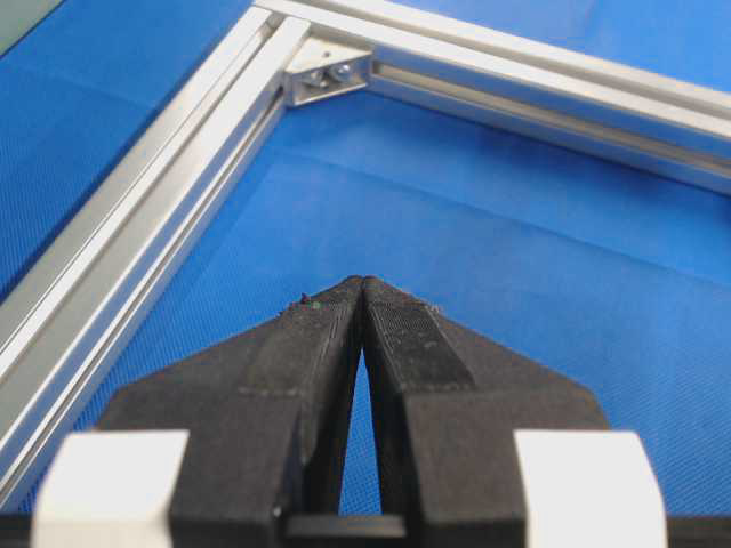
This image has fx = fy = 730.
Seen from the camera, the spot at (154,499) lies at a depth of 6.1 cm.
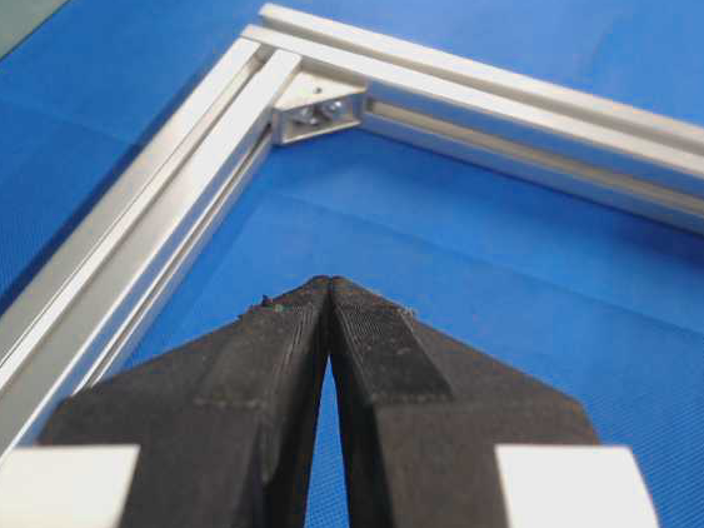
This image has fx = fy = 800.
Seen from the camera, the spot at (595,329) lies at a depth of 28.0 cm.
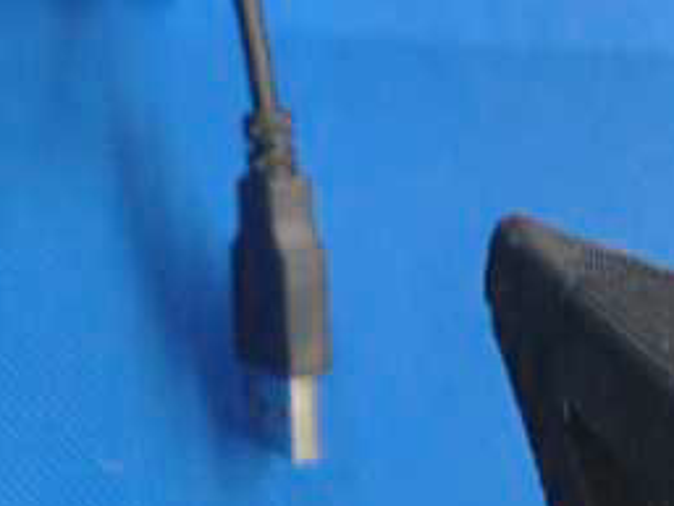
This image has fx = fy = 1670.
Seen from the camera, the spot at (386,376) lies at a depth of 24.7 cm.
